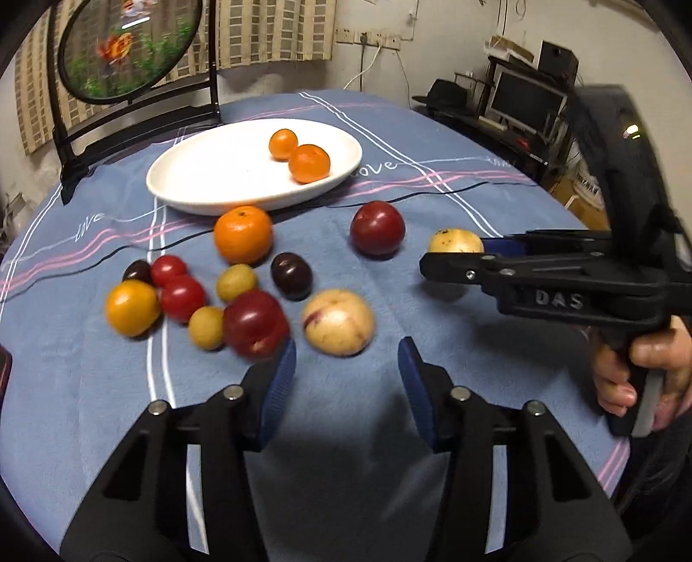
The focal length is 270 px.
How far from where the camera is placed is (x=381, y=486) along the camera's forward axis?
98 millimetres

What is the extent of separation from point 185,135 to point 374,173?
15.58 inches

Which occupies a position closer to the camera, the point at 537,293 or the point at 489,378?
the point at 537,293

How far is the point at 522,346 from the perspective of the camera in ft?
0.510

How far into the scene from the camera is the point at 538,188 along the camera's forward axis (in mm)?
335

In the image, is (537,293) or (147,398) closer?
(537,293)

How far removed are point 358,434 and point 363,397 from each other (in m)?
0.021

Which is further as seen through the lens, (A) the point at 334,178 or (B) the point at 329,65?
(B) the point at 329,65

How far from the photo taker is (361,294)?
0.588ft

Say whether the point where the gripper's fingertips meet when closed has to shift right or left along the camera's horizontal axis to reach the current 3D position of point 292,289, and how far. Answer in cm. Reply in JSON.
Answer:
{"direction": "left", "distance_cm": 3.3}

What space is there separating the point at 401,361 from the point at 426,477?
67 millimetres

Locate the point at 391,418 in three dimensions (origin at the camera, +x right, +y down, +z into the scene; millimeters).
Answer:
(24, 76, 124)

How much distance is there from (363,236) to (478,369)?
12.1cm

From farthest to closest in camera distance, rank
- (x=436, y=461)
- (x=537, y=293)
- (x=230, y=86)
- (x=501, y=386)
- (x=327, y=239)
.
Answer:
(x=230, y=86), (x=327, y=239), (x=501, y=386), (x=436, y=461), (x=537, y=293)

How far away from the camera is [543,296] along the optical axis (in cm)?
8.3

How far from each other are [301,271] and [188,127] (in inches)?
20.51

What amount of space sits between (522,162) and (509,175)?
67.5cm

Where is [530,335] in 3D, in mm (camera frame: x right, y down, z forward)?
(139, 46, 162)

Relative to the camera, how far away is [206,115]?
1.272ft

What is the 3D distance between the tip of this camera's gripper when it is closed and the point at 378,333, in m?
0.036

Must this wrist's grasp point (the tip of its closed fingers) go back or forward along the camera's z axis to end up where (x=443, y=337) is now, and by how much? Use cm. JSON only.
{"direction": "forward", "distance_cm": 3.1}

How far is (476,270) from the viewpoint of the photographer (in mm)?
126

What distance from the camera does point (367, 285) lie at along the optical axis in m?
0.185

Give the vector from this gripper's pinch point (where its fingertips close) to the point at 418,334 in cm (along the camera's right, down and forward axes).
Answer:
(4.6, 0.3, 3.1)

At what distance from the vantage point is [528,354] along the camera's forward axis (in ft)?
0.496

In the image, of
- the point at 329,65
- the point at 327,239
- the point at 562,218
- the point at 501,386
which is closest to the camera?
the point at 501,386

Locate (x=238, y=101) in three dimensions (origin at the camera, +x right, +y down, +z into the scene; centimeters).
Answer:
(-27.2, -43.5, 52.7)
